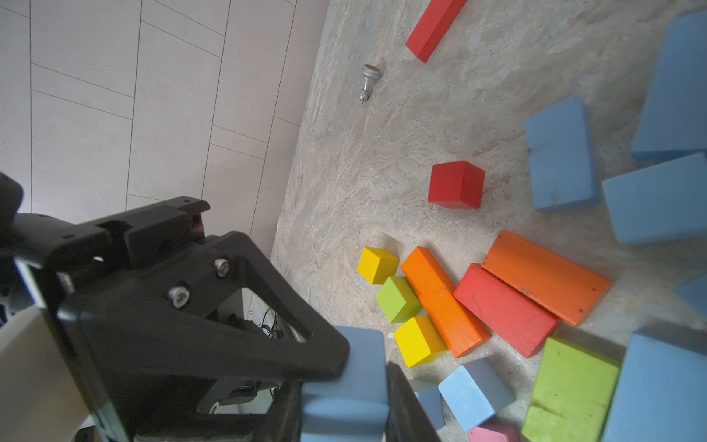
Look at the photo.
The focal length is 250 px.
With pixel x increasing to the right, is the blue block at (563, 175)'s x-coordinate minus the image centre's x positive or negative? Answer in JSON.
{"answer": "positive"}
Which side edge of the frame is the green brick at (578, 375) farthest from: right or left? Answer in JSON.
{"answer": "left"}
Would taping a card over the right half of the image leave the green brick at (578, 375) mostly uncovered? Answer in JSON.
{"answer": "no"}
